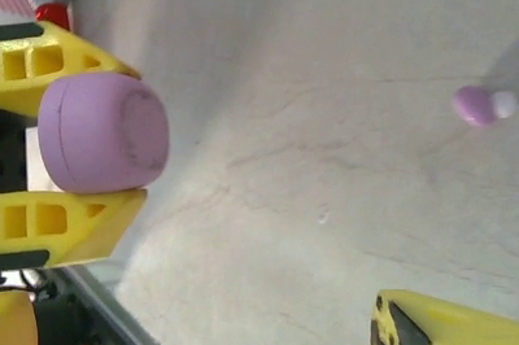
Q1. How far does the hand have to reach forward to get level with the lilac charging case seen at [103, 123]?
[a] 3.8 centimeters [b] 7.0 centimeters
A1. b

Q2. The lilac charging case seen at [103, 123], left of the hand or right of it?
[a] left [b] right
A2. a

